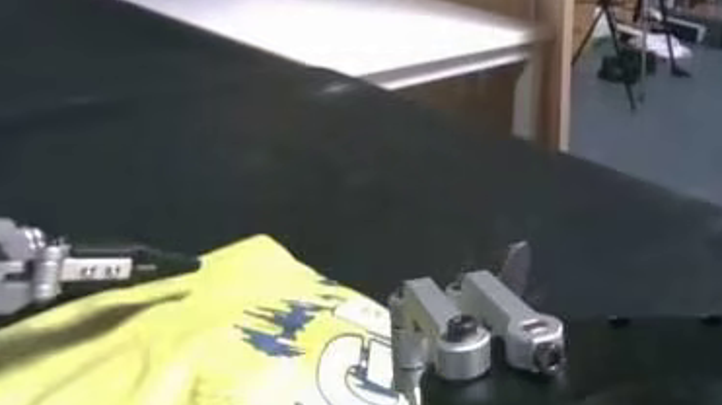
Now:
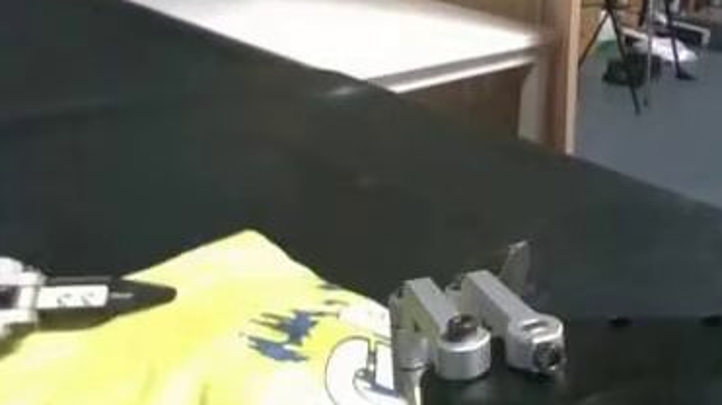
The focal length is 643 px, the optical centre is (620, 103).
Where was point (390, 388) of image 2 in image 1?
[385, 386]
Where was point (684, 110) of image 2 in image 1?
[679, 106]
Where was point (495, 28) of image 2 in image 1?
[488, 24]
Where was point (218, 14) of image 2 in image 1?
[209, 12]
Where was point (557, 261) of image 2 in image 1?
[551, 259]
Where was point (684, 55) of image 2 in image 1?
[678, 51]
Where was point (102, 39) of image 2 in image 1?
[91, 37]
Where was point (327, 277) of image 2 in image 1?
[325, 273]
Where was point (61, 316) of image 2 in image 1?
moved
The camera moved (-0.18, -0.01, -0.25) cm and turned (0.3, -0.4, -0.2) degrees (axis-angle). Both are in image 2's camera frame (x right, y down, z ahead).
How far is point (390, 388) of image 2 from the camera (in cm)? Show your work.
Same point in image 1: (385, 386)
Lens distortion: small
Without the rotation = (385, 386) rotated by (-0.3, 0.4, 0.2) degrees = (389, 388)
Shift in x = 389 - 390 = -1 px, too small to triangulate
Depth ~ 31.9 cm
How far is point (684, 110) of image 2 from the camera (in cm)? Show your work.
Same point in image 1: (679, 106)
Lens distortion: small
Without the rotation = (679, 106) rotated by (-0.3, 0.4, 0.2) degrees = (684, 110)
Shift in x = 684 - 684 = 0 px, too small to triangulate
Depth ~ 370.0 cm
